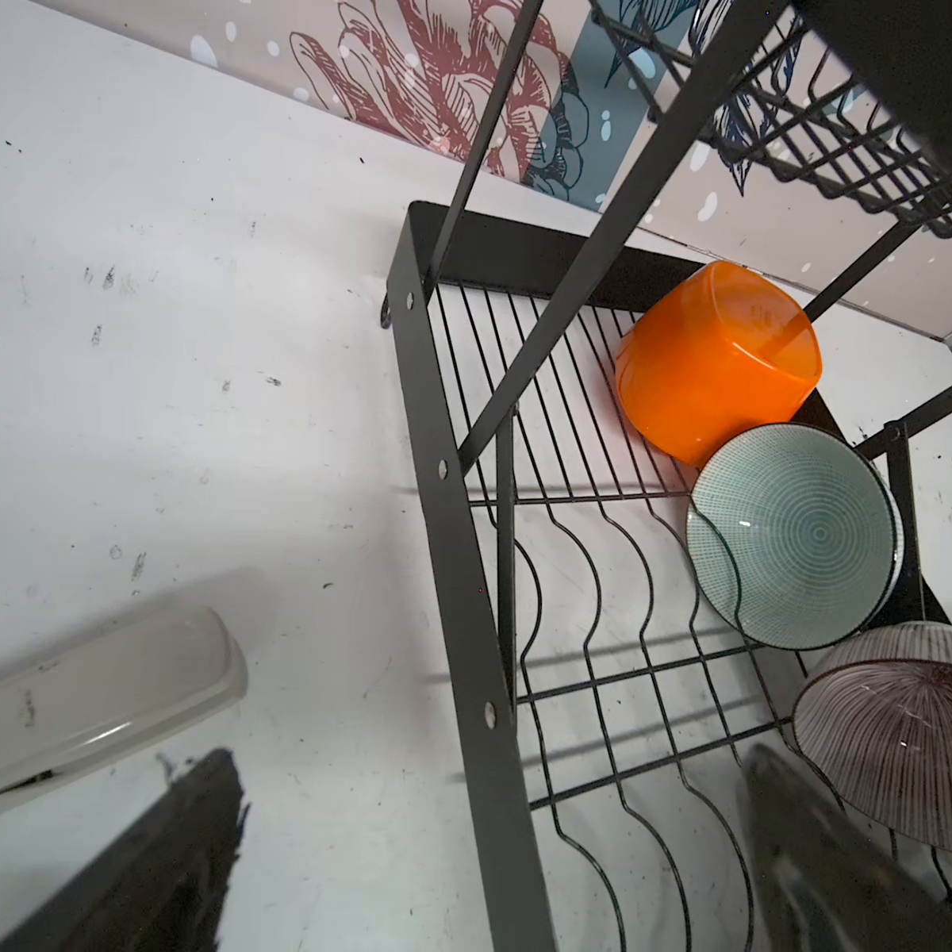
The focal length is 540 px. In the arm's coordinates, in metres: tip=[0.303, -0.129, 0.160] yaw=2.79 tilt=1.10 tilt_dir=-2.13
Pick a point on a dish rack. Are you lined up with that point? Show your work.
Dish rack: pixel (613, 692)
Spot straight below the gripper: (337, 816)
Offset right in the image ≈ 0.132 m
Offset up in the image ≈ 0.053 m
Image right, in the arm's axes = (cos(yaw), sin(yaw)) = (cos(2.79), sin(2.79)) = (-0.939, 0.344)
Image up, in the arm's axes = (-sin(yaw), cos(yaw)) = (-0.344, -0.939)
Move = offset right * image right + offset up * image up = 0.132 * (-0.939, 0.344) + 0.053 * (-0.344, -0.939) = (-0.142, -0.004) m
Target = tip + move = (0.303, -0.129) + (-0.142, -0.004) = (0.161, -0.133) m
Distance to move = sqrt((-0.142)^2 + (-0.004)^2) = 0.142 m
Lined up (within 0.02 m)? 0.142 >= 0.02, so no
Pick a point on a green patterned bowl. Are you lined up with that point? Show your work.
Green patterned bowl: pixel (793, 527)
Spot straight below the gripper: (337, 816)
Offset right in the image ≈ 0.225 m
Offset up in the image ≈ 0.130 m
Image right, in the arm's axes = (cos(yaw), sin(yaw)) = (cos(2.79), sin(2.79)) = (-0.939, 0.344)
Image up, in the arm's axes = (-sin(yaw), cos(yaw)) = (-0.344, -0.939)
Move = offset right * image right + offset up * image up = 0.225 * (-0.939, 0.344) + 0.130 * (-0.344, -0.939) = (-0.256, -0.045) m
Target = tip + move = (0.303, -0.129) + (-0.256, -0.045) = (0.047, -0.174) m
Distance to move = sqrt((-0.256)^2 + (-0.045)^2) = 0.260 m
Lined up (within 0.02 m)? 0.260 >= 0.02, so no
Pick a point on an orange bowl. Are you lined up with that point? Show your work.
Orange bowl: pixel (719, 358)
Spot straight below the gripper: (337, 816)
Offset right in the image ≈ 0.167 m
Offset up in the image ≈ 0.204 m
Image right, in the arm's axes = (cos(yaw), sin(yaw)) = (cos(2.79), sin(2.79)) = (-0.939, 0.344)
Image up, in the arm's axes = (-sin(yaw), cos(yaw)) = (-0.344, -0.939)
Move = offset right * image right + offset up * image up = 0.167 * (-0.939, 0.344) + 0.204 * (-0.344, -0.939) = (-0.227, -0.134) m
Target = tip + move = (0.303, -0.129) + (-0.227, -0.134) = (0.076, -0.263) m
Distance to move = sqrt((-0.227)^2 + (-0.134)^2) = 0.264 m
Lined up (within 0.02 m)? 0.264 >= 0.02, so no
